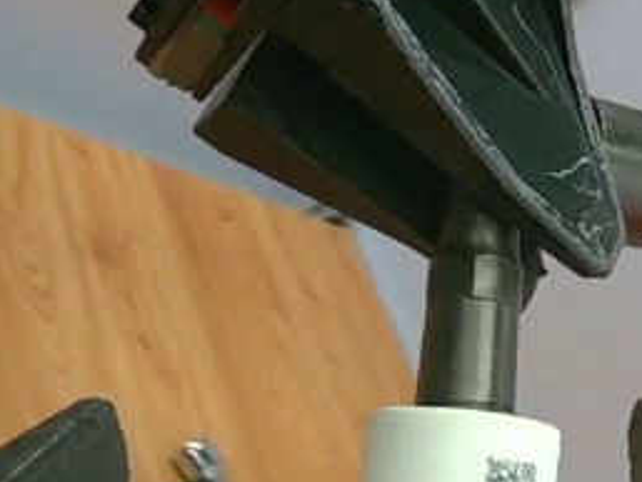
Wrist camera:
### Report the depth value at point x=400, y=295. (in metres)
0.906 m

### Report the depth value at point x=353, y=338. (in metres)
0.826 m

### Report the depth value at point x=146, y=178. (in metres)
0.773 m

### Report the depth value at point x=93, y=283. (in metres)
0.659 m

### Report the depth value at point x=48, y=320. (in metres)
0.609 m

### Report the depth value at point x=608, y=66. (in metres)
0.829 m

### Compute the norm of the vector from point x=608, y=66 to point x=400, y=295. (in metres)
0.252 m

### What is the distance between the camera and point x=71, y=368? (in metres)
0.597 m

